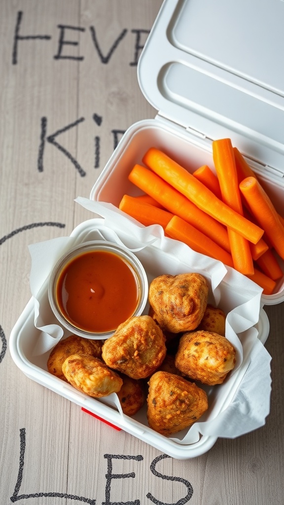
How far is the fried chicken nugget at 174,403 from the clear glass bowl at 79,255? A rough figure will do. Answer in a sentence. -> From the fried chicken nugget at 174,403 to the clear glass bowl at 79,255 it is 122 millimetres.
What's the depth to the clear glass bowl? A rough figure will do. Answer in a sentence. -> The picture puts the clear glass bowl at a depth of 511 millimetres.
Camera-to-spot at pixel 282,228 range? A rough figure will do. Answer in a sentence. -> The distance from the camera to the spot at pixel 282,228 is 523 millimetres.
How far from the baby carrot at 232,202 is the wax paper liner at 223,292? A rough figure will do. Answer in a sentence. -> The real-world distance between the wax paper liner at 223,292 and the baby carrot at 232,202 is approximately 63 millimetres.
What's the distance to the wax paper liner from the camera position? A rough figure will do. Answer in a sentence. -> Along the camera's viewing axis, the wax paper liner is 509 millimetres out.
